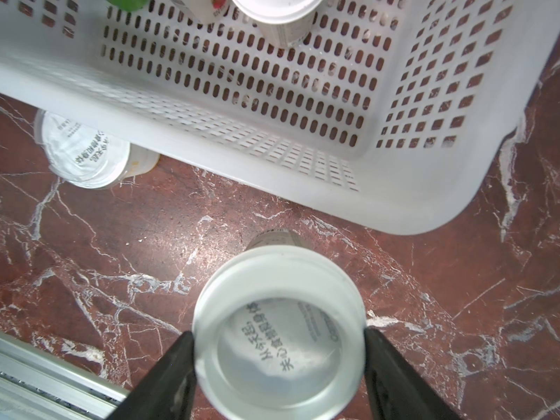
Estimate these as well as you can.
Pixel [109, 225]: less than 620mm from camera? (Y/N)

Y

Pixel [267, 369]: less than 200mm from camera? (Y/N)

Y

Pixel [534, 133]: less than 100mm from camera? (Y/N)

N

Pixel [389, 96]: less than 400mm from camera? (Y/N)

Y

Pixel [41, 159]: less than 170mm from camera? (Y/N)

N

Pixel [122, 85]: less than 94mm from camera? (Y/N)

N

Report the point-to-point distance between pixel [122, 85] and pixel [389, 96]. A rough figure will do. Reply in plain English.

Roughly 228mm in a straight line.

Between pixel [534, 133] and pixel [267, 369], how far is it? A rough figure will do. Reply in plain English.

Approximately 282mm.

